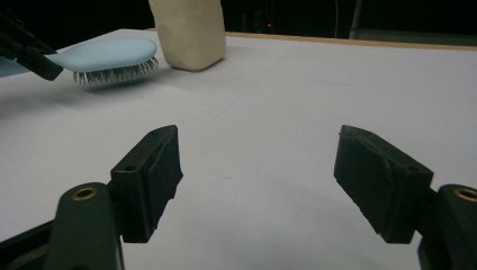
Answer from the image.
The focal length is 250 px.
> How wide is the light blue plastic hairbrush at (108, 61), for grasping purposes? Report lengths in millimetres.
I'd put it at 56 mm.
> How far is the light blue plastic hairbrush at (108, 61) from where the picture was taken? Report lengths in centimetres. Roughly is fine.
Around 31 cm.
